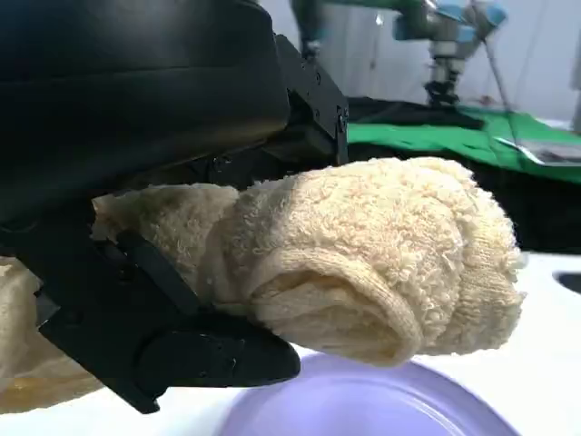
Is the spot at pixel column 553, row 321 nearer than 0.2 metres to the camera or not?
No

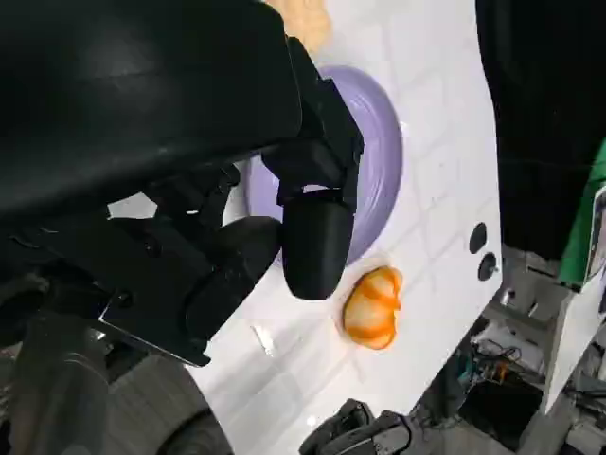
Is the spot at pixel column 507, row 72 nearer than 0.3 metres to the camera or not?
No

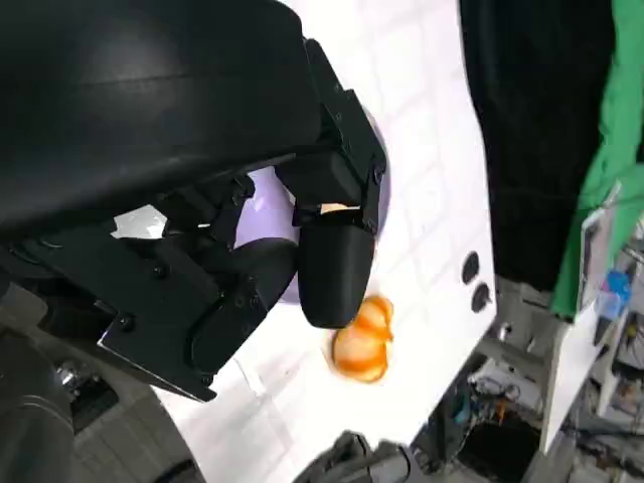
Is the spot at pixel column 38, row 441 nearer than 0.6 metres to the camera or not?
Yes

